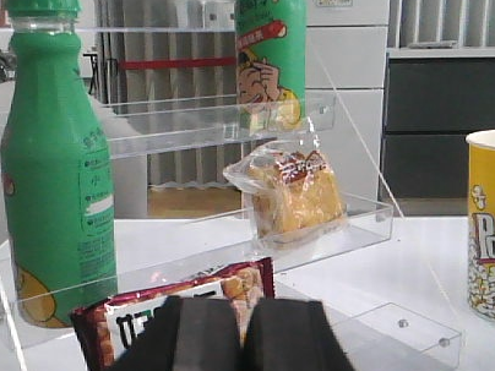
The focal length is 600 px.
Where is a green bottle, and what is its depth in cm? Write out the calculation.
Position in the image: (56, 181)
Endpoints: (2, 161), (108, 150)
Apparent size = sqrt((108 - 2)^2 + (161 - 150)^2) = 107 px
Real size ≈ 6.2 cm
Distance from the camera = focal length * real size / apparent size = 600 * 6.2 / 107 = 34.8 cm
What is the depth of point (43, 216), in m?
0.363
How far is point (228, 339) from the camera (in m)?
0.102
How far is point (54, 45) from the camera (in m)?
0.348
